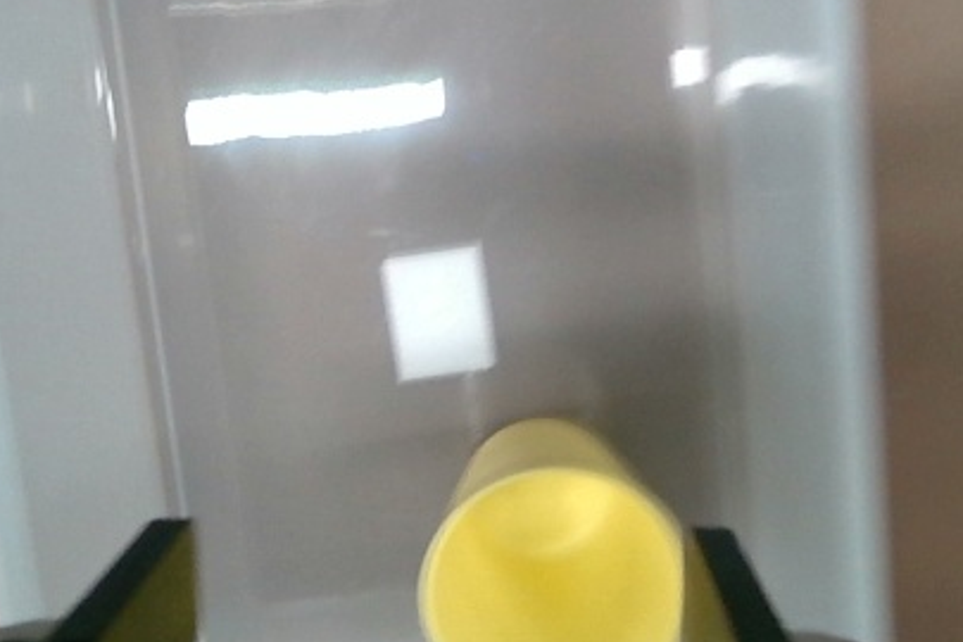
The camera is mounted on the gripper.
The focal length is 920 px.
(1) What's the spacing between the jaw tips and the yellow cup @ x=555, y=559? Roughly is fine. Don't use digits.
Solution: Seven inches
